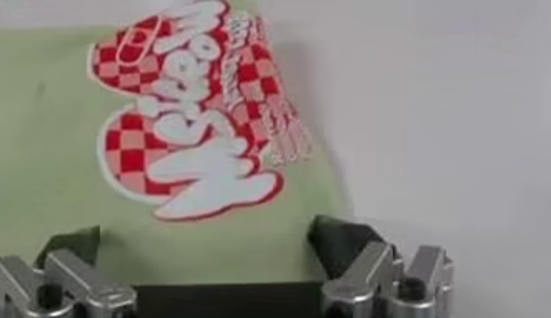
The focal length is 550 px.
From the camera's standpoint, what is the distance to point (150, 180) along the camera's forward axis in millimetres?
246

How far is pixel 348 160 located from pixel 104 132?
12.2 cm

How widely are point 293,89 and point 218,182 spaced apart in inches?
3.67

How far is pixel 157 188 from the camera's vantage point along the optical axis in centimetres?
24.4

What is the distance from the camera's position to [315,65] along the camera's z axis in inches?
13.08

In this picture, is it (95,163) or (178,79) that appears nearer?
(95,163)

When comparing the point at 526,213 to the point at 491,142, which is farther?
the point at 491,142

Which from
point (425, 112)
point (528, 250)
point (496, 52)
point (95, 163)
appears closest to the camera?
point (528, 250)

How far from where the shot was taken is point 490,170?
257 millimetres

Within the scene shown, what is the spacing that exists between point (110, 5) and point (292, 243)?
29.4 centimetres

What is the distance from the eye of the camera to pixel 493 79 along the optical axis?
1.021 ft

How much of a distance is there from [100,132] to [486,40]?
23.3 centimetres

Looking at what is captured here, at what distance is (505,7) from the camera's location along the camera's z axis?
1.223 feet

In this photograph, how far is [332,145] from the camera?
10.86 inches

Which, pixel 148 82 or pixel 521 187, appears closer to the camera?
pixel 521 187

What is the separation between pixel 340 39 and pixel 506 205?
0.16 m

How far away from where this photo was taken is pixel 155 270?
0.22 m

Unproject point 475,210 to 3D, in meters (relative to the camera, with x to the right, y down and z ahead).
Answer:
(0.081, 0.020, 0.240)

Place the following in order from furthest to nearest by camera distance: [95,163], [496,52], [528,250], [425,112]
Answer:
[496,52]
[425,112]
[95,163]
[528,250]

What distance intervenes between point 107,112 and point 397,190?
149mm

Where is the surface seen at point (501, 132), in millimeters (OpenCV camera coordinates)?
(106, -14, 277)

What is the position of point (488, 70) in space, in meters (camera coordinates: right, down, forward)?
(0.116, -0.050, 0.318)

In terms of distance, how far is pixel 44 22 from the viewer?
414mm
